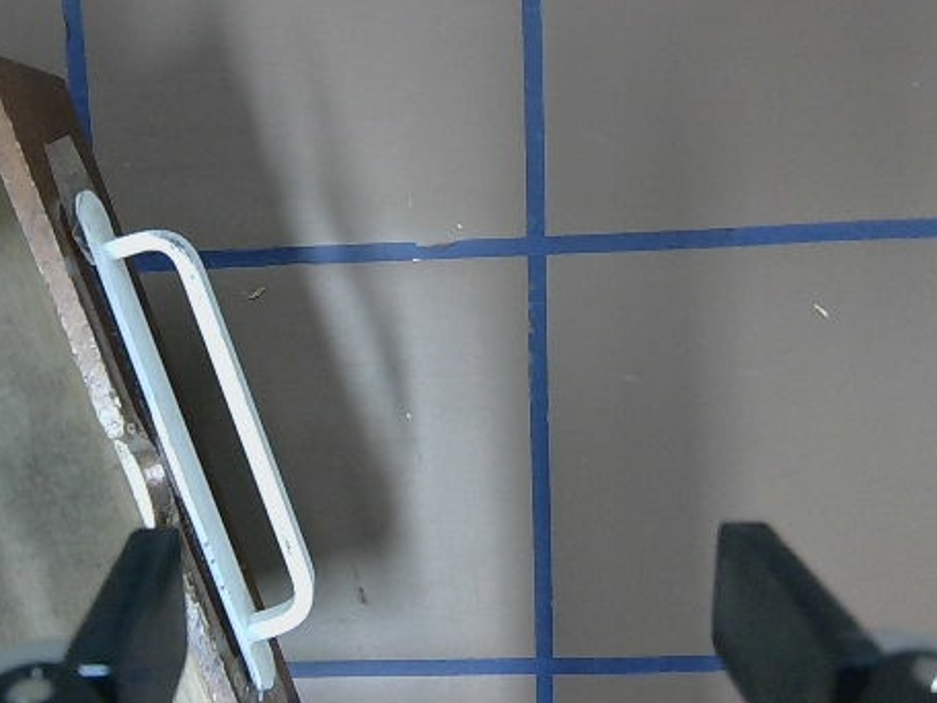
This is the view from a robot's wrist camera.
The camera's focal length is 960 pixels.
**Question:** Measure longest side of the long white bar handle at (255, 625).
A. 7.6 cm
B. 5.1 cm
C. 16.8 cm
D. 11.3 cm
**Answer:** C

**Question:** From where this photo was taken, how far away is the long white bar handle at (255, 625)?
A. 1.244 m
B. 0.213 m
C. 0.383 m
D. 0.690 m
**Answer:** C

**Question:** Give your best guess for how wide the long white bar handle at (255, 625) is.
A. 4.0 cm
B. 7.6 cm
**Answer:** A

